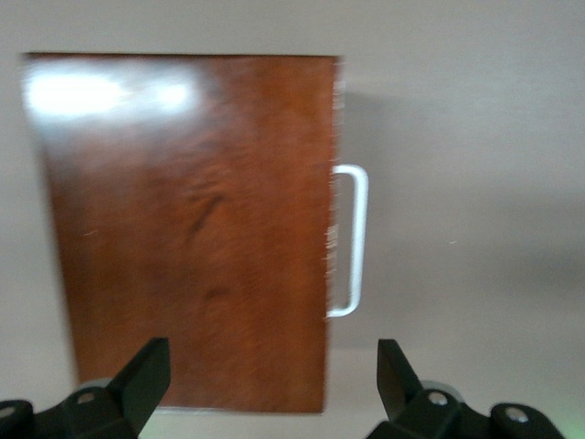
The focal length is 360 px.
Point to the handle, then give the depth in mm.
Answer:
[358,240], 538 mm

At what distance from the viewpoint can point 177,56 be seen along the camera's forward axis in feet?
0.932

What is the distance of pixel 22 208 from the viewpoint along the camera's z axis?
0.532 meters

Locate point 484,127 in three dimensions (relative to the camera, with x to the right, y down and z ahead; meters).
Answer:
(0.269, -0.136, 0.499)

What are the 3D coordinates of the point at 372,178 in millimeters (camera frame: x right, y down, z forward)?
(112, -65, 517)

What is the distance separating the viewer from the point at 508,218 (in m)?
0.528

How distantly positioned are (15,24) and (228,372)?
0.529m

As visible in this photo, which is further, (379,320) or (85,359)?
(379,320)

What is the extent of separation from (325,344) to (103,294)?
216mm

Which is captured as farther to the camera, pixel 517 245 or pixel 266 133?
pixel 517 245

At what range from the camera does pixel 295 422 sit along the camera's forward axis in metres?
0.621

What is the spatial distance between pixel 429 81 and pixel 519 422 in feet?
1.574

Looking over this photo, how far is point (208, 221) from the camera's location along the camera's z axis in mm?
314

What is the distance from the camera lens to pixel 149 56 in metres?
0.284

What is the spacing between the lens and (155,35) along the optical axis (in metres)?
0.472

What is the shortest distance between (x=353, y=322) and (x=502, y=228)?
0.886 ft

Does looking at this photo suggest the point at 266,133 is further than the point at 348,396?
No

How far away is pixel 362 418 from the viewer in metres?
0.615

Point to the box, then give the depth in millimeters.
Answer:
(193, 230), 316 millimeters
